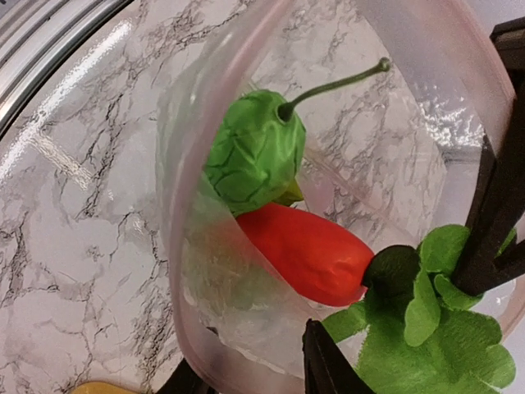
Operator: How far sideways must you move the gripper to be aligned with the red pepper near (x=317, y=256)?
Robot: 3.0 centimeters to the right
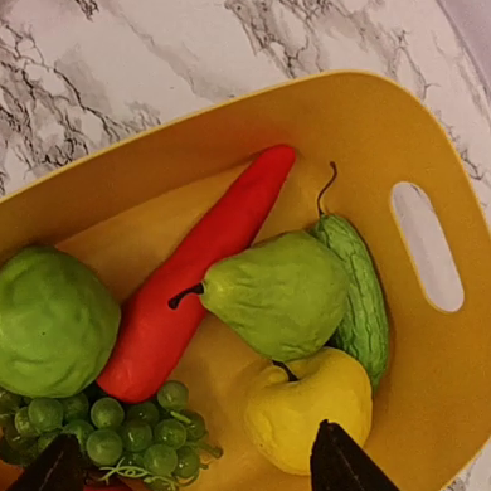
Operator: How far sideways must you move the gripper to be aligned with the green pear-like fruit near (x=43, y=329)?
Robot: 6.4 centimeters to the left
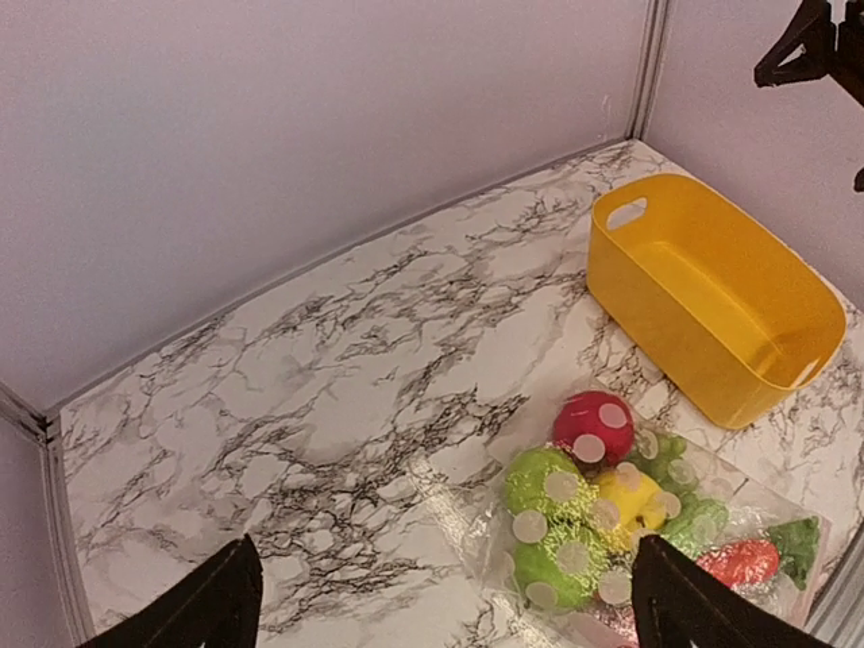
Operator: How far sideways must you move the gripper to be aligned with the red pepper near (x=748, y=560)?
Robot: 26.2 centimeters to the right
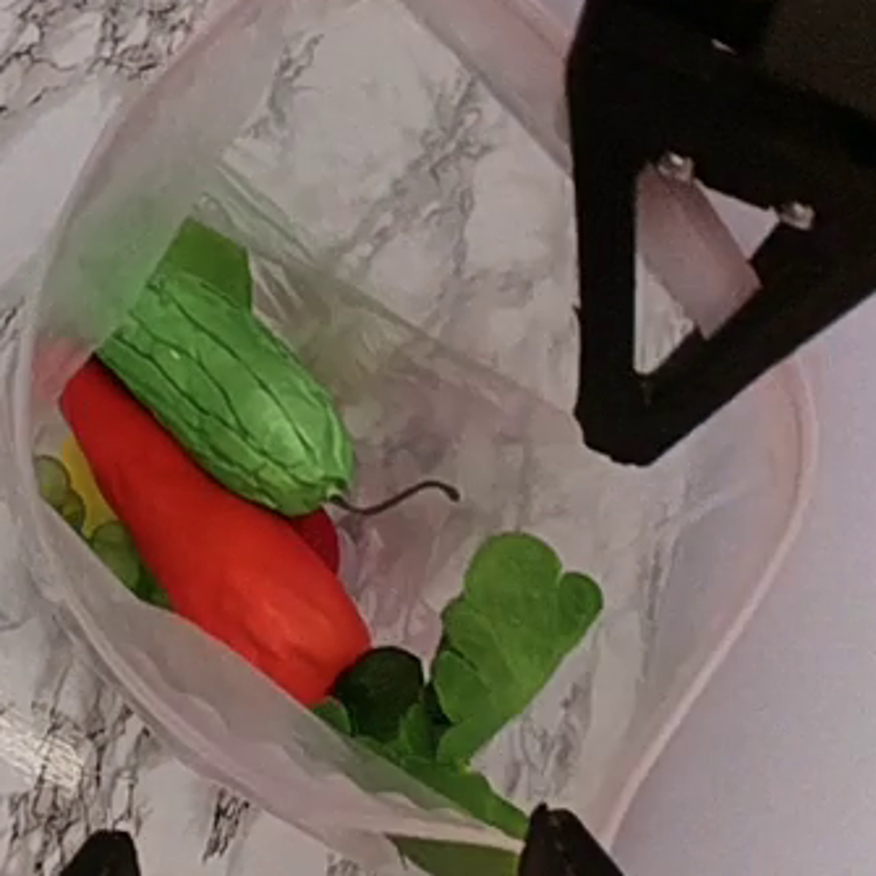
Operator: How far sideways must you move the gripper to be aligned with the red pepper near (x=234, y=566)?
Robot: 2.2 centimeters to the left
